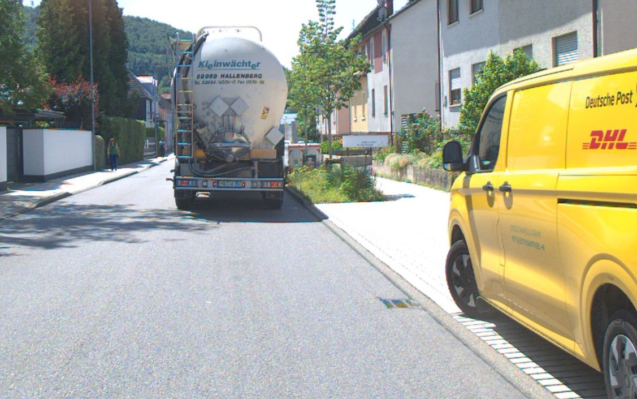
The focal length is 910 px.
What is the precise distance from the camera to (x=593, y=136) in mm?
5254

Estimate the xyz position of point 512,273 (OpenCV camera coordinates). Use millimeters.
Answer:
(1380, 497, 6718)

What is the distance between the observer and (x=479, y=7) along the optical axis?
31409mm

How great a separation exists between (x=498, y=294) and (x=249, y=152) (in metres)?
12.4

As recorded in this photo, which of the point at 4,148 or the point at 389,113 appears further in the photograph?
the point at 389,113

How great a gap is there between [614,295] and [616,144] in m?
0.76

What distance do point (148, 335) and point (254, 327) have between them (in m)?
0.94

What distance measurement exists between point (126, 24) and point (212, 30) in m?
46.2

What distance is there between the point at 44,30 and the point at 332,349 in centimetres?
4962

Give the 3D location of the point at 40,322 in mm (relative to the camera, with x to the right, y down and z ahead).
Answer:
(-2350, 998, 7626)

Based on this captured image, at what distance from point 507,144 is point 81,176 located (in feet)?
106

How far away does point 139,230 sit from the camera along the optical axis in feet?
51.7

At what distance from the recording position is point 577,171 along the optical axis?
17.4ft

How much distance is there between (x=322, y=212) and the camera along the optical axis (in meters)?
19.5

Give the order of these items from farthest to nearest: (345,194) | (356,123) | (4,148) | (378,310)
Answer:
1. (356,123)
2. (4,148)
3. (345,194)
4. (378,310)

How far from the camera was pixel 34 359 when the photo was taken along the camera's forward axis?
6408 millimetres

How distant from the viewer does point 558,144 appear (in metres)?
5.82

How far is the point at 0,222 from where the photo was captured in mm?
17472

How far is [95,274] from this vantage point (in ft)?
34.6

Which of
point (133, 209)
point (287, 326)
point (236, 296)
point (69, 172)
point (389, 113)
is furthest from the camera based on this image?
point (389, 113)

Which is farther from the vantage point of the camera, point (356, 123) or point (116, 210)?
point (356, 123)

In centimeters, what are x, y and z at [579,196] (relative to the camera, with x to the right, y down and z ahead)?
(149, -2, 537)

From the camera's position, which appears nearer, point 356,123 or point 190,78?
point 190,78
